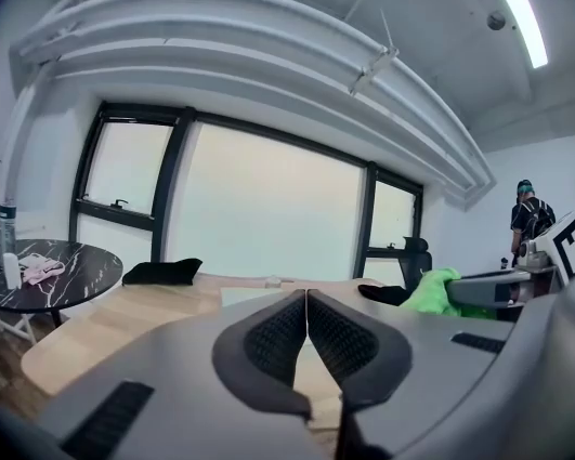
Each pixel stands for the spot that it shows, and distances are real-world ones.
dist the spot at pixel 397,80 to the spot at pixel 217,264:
170 centimetres.
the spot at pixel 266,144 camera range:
117 centimetres.
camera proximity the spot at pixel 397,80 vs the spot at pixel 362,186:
The spot at pixel 397,80.
